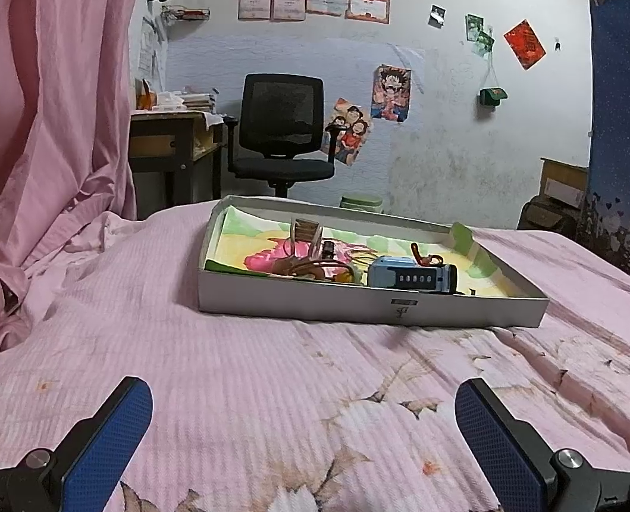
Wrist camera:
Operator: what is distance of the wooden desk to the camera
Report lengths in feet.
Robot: 3.3 feet
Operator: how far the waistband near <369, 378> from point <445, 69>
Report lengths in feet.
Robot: waistband not found
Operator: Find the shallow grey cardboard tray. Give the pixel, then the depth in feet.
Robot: <368, 308>, 1.0 feet
